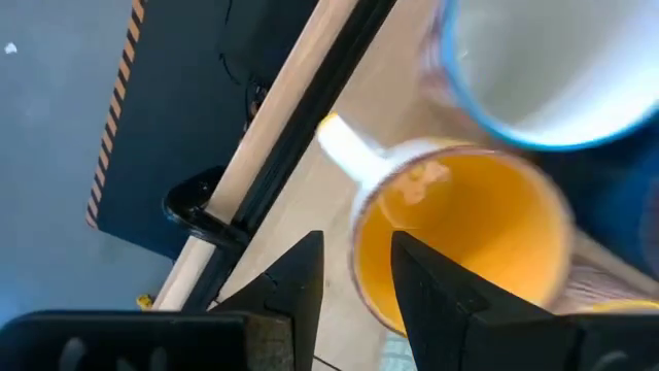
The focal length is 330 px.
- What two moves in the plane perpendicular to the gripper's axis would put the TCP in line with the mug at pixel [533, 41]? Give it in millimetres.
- Right 112 mm, then up 70 mm.
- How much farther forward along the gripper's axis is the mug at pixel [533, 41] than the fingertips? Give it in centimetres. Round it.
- 12 cm.
